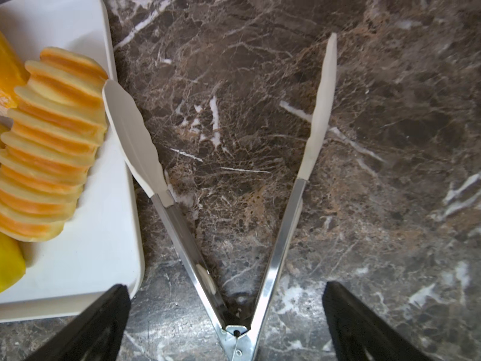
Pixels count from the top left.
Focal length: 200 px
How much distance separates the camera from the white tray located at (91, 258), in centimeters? 18.3 centimeters
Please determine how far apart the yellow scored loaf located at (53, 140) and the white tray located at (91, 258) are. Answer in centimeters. 10.0 centimeters
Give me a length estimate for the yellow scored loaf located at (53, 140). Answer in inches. 5.6 inches
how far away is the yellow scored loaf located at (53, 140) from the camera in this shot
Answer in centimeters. 15.1 centimeters
